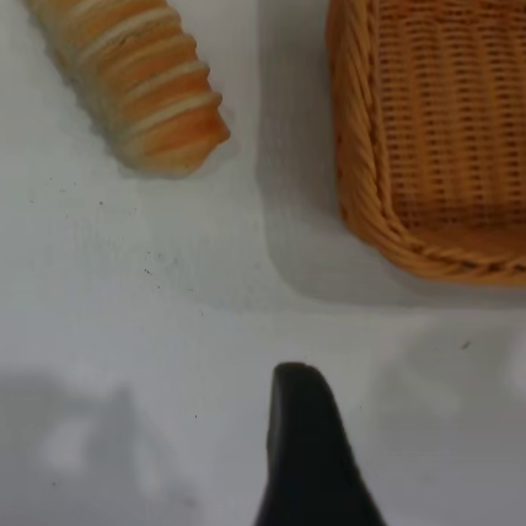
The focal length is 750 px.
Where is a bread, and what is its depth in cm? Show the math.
Pixel: (121, 43)
Edges: (71, 77), (178, 15)
Size in the image = sqrt((178 - 71)^2 + (77 - 15)^2) = 124 px
Actual size ≈ 5.4 cm
Distance from the camera = focal length * actual size / size in the image = 750 * 5.4 / 124 = 32.7 cm
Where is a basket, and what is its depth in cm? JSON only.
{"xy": [431, 27], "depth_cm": 39.5}
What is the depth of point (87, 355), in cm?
32.5
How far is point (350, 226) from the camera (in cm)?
33.6
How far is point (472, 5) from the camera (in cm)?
39.5
